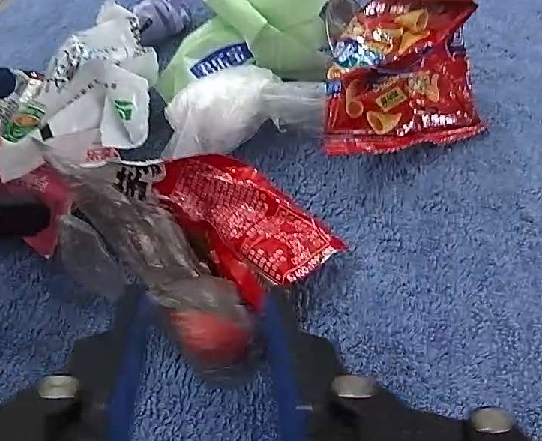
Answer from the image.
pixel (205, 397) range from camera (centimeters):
14.3
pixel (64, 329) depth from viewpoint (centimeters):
16.3
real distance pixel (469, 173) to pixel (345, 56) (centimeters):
7.0
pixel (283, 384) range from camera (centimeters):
9.3
